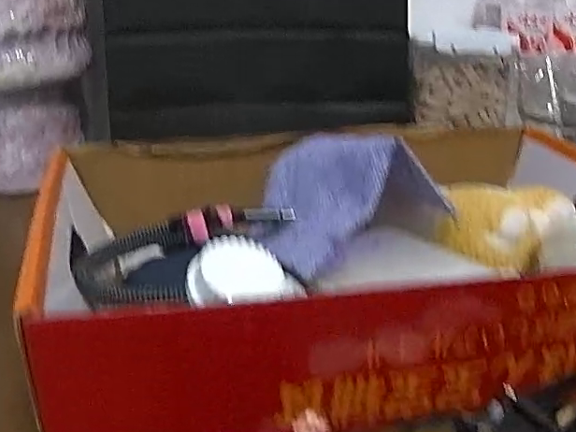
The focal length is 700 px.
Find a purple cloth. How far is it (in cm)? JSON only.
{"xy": [327, 206], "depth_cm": 34.6}
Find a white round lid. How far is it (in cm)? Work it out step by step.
Location: (238, 271)
Endpoints: (187, 273), (281, 266)
Span in pixels = sqrt((281 - 187)^2 + (273 - 266)^2) = 94 px
Real span ≈ 4.0 cm
Depth = focal length * real span / span in pixels = 700 * 4.0 / 94 = 29.8 cm
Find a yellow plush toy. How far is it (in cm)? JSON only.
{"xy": [505, 224], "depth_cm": 33.9}
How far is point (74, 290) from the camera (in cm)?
30.2
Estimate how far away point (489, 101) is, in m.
0.582
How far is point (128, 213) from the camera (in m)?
0.450
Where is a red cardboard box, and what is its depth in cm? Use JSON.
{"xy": [206, 379], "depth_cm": 24.4}
